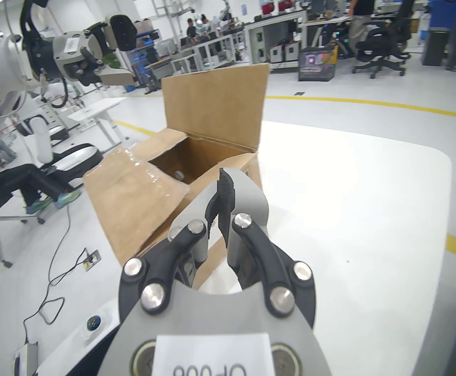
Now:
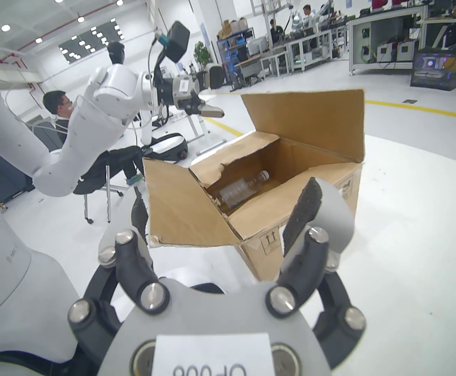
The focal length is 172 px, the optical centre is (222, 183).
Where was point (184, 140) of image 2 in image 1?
[97, 151]
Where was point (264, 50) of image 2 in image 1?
[174, 52]
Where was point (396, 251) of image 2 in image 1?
[305, 212]
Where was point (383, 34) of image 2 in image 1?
[274, 37]
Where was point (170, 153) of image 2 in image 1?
[82, 168]
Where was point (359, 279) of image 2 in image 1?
[282, 245]
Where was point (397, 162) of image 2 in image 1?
[294, 139]
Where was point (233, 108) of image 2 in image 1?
[150, 111]
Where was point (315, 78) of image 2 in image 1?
hidden
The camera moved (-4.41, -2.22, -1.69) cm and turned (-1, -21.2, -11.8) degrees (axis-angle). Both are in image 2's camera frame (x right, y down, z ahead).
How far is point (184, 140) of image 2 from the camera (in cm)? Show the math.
In image 1: (97, 151)
Lens distortion: small
Without the rotation = (97, 151) rotated by (1, 21.2, 11.8) degrees = (183, 138)
Disparity in y = 138 - 140 = -2 px, too small to triangulate
Estimated depth ≈ 236.8 cm
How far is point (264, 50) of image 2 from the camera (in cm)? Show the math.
In image 1: (174, 52)
Lens distortion: too large to triangulate
Estimated depth ≈ 424.1 cm
